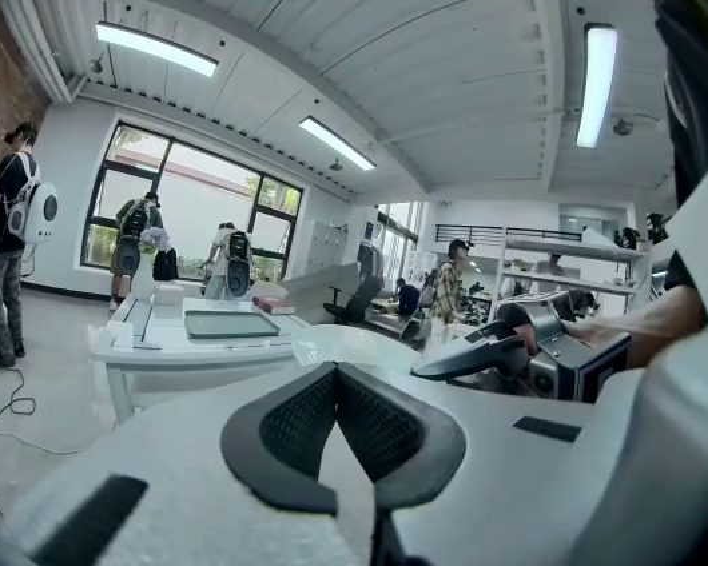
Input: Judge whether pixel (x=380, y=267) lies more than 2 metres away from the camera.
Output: Yes.
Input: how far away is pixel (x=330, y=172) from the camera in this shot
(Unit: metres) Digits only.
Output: 3.68
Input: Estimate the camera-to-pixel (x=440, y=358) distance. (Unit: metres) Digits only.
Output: 0.18
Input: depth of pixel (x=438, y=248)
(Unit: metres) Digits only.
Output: 8.13
